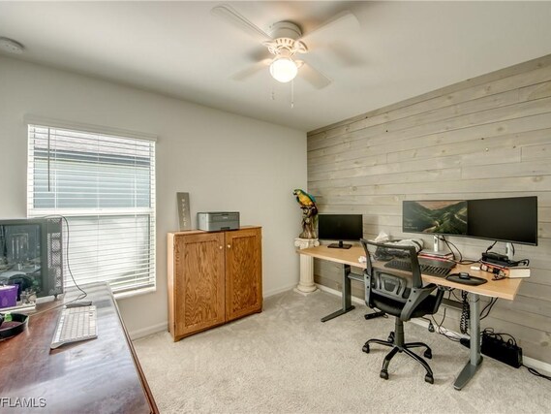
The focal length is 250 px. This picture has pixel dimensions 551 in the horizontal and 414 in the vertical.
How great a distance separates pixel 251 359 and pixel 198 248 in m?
1.13

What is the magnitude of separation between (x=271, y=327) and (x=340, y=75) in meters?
2.56

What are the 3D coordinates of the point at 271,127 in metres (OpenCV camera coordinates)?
(-0.04, -1.12, 3.53)

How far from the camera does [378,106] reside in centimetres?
289

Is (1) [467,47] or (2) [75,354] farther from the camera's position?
(1) [467,47]

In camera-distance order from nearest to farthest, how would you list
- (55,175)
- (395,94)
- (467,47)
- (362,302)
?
(467,47) → (55,175) → (395,94) → (362,302)

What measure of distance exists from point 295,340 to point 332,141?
2.59m

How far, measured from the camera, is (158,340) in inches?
97.6

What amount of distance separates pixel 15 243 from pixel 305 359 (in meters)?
2.17

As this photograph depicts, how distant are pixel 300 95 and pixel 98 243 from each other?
2.42m

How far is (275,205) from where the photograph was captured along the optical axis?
3581mm

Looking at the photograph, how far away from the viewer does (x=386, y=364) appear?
186 cm

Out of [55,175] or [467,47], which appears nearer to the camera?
[467,47]

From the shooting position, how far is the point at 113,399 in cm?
80

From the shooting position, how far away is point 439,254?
2258mm

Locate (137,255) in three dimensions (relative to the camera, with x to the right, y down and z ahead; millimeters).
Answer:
(-1360, 482, 2573)

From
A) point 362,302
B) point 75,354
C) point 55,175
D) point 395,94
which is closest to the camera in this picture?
point 75,354

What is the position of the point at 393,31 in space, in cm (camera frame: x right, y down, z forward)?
(79, -116, 162)

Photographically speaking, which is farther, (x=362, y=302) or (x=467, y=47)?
(x=362, y=302)

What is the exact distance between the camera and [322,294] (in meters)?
3.56

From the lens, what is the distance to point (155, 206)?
103 inches

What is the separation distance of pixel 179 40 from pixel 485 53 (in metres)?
2.27

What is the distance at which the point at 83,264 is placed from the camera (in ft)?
7.53
